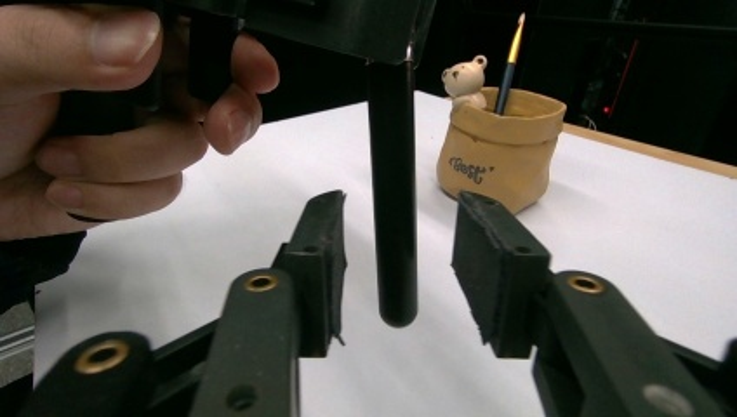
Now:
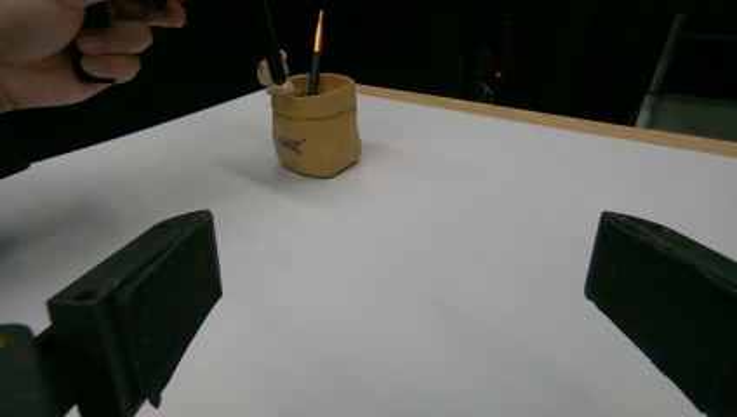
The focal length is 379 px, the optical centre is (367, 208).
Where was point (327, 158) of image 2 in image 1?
[513, 195]
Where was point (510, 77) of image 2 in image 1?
[619, 113]
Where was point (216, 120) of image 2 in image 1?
[348, 124]
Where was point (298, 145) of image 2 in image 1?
[480, 172]
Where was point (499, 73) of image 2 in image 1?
[608, 108]
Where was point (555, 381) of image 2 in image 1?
out of view
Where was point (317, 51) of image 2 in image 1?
[511, 61]
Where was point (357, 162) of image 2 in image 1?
[536, 202]
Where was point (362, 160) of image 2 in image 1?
[542, 201]
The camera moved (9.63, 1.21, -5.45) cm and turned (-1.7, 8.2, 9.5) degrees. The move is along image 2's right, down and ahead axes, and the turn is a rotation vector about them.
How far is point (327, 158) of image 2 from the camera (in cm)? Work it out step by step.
Same point in image 1: (513, 195)
Lens distortion: small
Without the rotation = (513, 195) rotated by (1.7, -8.2, -9.5) degrees = (449, 166)
Shift in x = 449 - 327 = 122 px
Pixels from centre = 449 - 367 = 82 px
Depth = (focal length * move right - pixels from centre * move ahead) / shift = (379 * 9.63 - 82 * (-5.45)) / 122 = (3649.77 - (-446.9)) / 122 = 4096.67 / 122 = 33.6 cm
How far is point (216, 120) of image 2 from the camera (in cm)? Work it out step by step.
Same point in image 1: (348, 124)
Lens distortion: small
Without the rotation = (348, 124) rotated by (1.7, -8.2, -9.5) degrees = (278, 119)
Shift in x = 278 - 216 = 62 px
Pixels from centre = 278 - 367 = -89 px
Depth = (focal length * move right - pixels from centre * move ahead) / shift = (379 * 9.63 - (-89) * (-5.45)) / 62 = (3649.77 - 485.05) / 62 = 3164.72 / 62 = 51.0 cm
